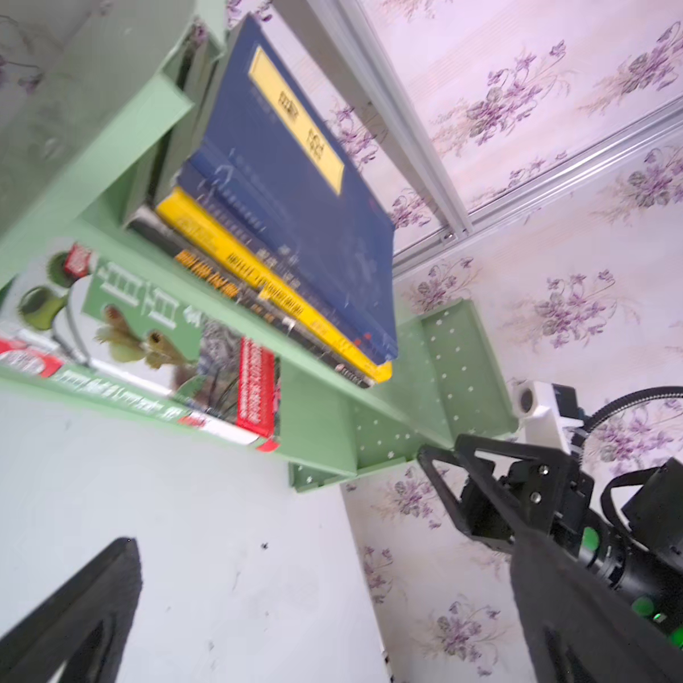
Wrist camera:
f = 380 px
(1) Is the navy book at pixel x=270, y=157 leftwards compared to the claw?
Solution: Yes
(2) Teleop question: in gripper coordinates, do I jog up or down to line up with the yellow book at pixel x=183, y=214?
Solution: Move up.
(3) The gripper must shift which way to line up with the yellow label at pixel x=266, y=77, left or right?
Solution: Pretty sure it's left.
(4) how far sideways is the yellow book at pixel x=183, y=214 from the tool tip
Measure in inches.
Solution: About 2.6 inches to the left, I think.
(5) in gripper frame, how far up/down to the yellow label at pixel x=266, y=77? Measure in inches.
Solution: Go 4.5 inches up.
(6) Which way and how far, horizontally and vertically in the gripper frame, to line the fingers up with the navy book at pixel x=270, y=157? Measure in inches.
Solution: Move 1.3 inches to the left and 3.0 inches up.
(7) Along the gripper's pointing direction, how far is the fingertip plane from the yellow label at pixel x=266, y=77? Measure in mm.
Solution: 205 millimetres in the pointing direction.
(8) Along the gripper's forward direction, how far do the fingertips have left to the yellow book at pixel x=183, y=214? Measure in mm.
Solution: 115 millimetres.
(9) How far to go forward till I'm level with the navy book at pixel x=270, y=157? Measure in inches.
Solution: 6.4 inches forward.
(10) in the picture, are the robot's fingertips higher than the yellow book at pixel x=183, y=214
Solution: No.
